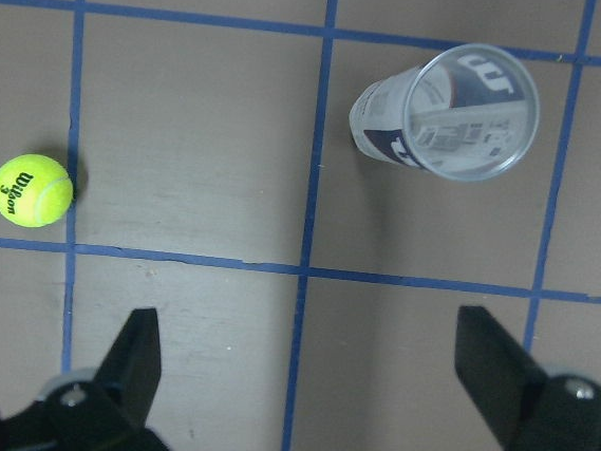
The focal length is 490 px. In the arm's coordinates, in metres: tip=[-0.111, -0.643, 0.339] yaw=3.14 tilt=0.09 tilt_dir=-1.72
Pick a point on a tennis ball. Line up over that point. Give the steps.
Tennis ball: pixel (32, 184)
Going straight down, the gripper lands at: (287, 196)
Offset right in the picture ≈ -0.221 m
Offset up in the picture ≈ 0.021 m
Picture right, in the arm's axes = (cos(yaw), sin(yaw)) = (cos(3.14), sin(3.14)) = (-1.000, 0.002)
Picture up, in the arm's axes = (-sin(yaw), cos(yaw)) = (-0.002, -1.000)
Move = offset right · picture right + offset up · picture up = -0.221 · (-1.000, 0.002) + 0.021 · (-0.002, -1.000) = (0.221, -0.021) m
Target = tip + move = (-0.111, -0.643) + (0.221, -0.021) = (0.110, -0.664) m
Length of the move = √(0.221² + (-0.021)²) = 0.222 m
Lined up before moving (within 0.02 m)? 0.222 ≥ 0.02, so no
